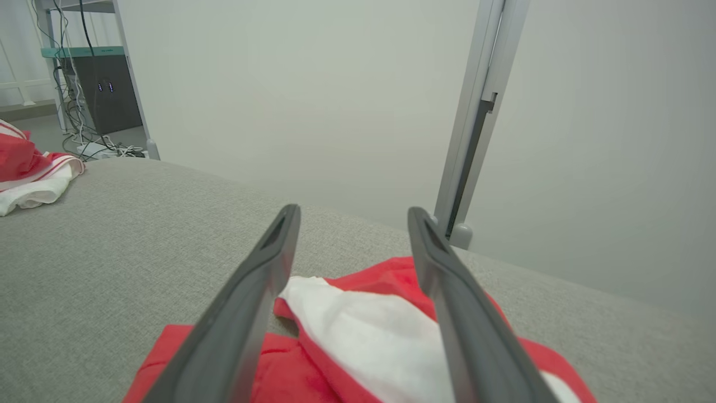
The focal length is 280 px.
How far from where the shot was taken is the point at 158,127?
2.868ft

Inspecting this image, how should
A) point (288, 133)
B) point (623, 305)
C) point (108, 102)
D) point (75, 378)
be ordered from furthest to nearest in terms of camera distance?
point (108, 102) → point (288, 133) → point (623, 305) → point (75, 378)

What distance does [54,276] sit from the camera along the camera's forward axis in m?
0.213

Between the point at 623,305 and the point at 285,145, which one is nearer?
the point at 623,305

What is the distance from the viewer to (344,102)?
0.562 m

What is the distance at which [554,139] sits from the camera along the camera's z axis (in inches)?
16.90

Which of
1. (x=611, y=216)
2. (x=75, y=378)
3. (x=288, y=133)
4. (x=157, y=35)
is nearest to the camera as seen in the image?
(x=75, y=378)

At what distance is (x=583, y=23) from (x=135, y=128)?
219.6 cm

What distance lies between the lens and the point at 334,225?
32.6 cm

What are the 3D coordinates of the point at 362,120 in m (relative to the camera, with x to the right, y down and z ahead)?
(0.013, -0.160, 0.561)

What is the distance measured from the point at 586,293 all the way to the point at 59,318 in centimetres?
44.4

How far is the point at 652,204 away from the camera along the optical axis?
1.313 feet

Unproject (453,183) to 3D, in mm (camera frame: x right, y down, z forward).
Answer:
(193, -30, 535)

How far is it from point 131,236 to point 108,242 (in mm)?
19

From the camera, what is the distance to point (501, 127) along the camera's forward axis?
0.457m

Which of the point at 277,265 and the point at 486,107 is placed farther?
the point at 486,107

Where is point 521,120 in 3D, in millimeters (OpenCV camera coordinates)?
(269, -127, 439)

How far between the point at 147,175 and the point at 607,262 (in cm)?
78.2

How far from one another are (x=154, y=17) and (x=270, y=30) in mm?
387

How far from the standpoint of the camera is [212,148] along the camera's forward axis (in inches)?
31.41

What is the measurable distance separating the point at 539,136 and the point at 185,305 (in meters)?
0.519

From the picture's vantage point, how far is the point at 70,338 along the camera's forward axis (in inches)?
6.61

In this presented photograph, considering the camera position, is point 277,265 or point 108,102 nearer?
point 277,265
